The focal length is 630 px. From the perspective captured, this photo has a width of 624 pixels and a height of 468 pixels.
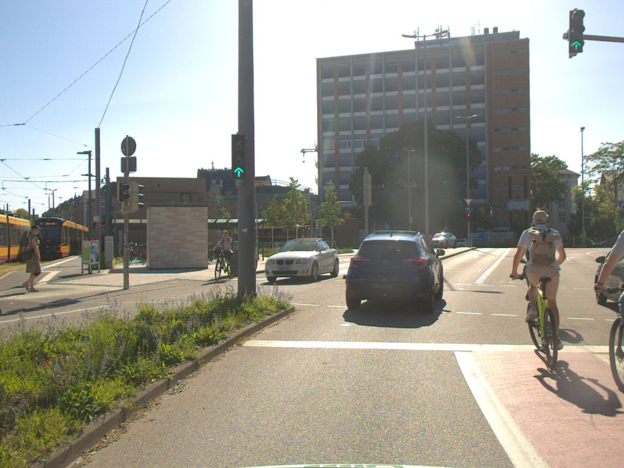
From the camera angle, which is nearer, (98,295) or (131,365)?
(131,365)

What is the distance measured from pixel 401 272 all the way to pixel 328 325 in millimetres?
2213

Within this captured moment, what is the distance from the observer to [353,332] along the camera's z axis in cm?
982

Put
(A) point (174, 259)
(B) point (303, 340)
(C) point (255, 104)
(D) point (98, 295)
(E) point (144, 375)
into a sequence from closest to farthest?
(E) point (144, 375) < (B) point (303, 340) < (C) point (255, 104) < (D) point (98, 295) < (A) point (174, 259)

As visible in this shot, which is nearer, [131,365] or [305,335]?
[131,365]

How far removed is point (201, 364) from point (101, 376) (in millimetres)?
1955

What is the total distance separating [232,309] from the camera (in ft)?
34.6

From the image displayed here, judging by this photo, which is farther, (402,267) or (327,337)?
(402,267)

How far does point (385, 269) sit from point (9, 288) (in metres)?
13.6

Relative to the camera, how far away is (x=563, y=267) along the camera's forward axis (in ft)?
25.4

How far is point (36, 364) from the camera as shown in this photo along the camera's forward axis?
20.0 feet

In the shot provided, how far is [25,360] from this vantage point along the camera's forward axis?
6470mm

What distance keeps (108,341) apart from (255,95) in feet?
20.9

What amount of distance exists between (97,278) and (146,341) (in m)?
16.6

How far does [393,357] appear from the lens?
26.0ft

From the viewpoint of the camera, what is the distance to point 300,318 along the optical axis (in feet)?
37.7

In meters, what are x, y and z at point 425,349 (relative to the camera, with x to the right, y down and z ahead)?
(1.53, 1.49, 8.51)

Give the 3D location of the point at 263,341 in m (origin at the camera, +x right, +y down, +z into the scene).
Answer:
(-0.69, 1.46, 9.06)

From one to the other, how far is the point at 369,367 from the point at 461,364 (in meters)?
1.27

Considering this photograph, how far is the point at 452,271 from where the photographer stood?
83.7 feet

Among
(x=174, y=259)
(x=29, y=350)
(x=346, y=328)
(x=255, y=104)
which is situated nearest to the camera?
(x=29, y=350)

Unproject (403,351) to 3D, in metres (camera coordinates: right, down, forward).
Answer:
(1.23, 1.49, 8.41)

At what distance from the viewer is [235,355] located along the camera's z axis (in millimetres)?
8035
